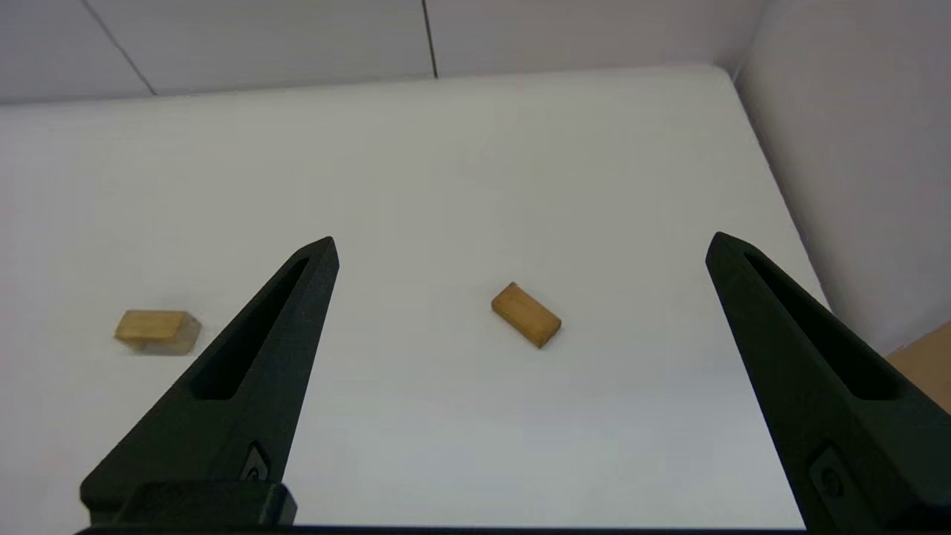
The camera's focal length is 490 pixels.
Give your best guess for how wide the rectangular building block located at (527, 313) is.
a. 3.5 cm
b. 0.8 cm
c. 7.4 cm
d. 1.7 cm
a
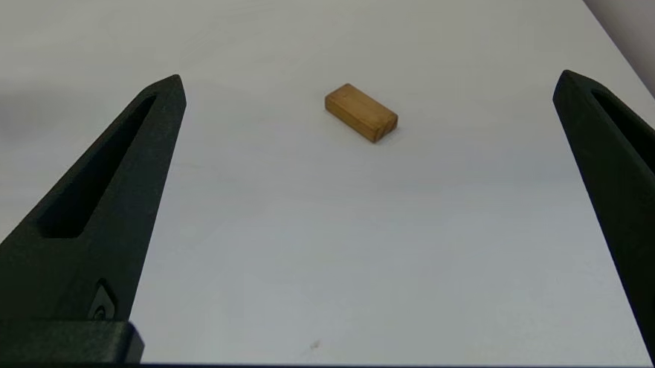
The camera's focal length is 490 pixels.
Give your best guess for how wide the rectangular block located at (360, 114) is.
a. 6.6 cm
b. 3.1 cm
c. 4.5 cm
b
